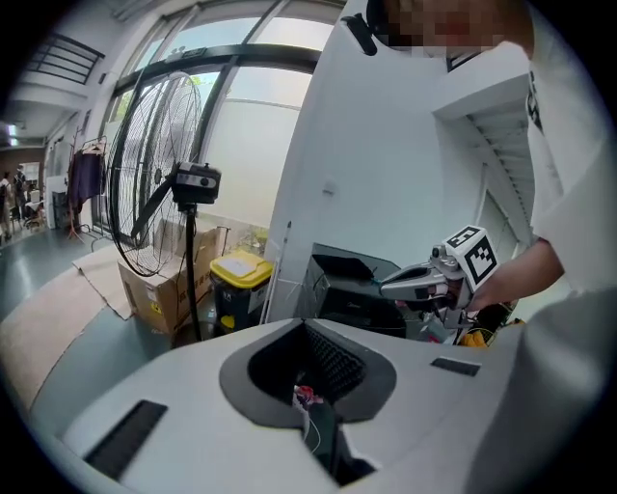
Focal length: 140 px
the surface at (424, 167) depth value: 98.1 cm
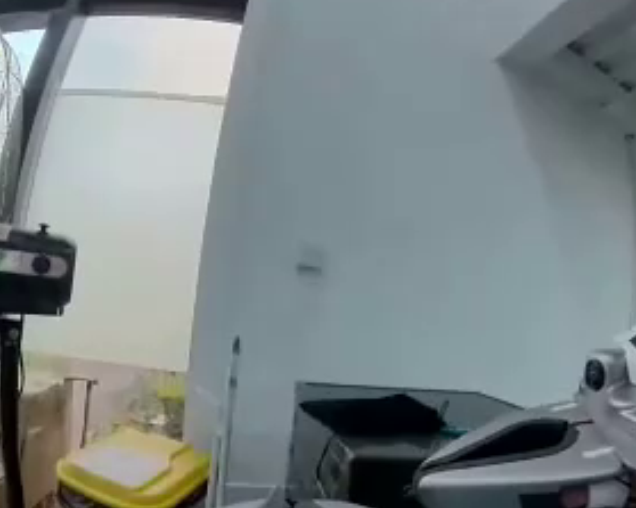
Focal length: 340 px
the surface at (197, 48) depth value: 138.3 cm
